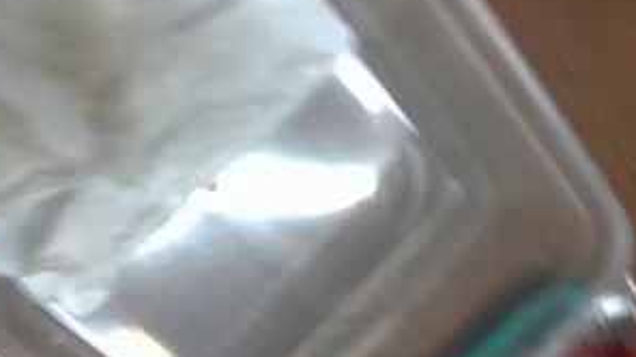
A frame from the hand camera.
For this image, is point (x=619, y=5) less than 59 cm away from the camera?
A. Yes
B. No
A.
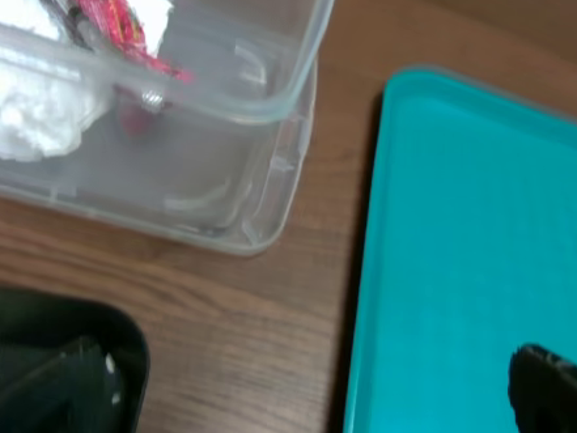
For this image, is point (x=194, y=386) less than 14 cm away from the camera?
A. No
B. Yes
A.
